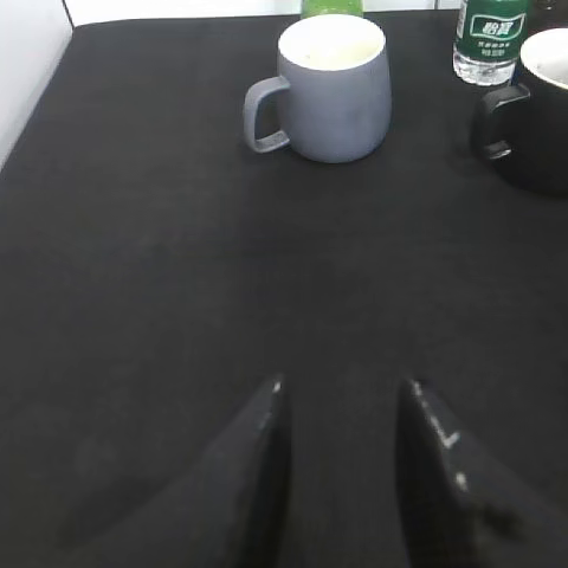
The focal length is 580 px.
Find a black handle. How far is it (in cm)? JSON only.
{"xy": [488, 147], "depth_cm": 42.4}
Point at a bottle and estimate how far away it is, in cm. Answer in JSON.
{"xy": [490, 32], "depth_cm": 49.1}
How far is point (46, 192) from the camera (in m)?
0.44
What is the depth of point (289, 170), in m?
0.45
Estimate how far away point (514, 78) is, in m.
0.41
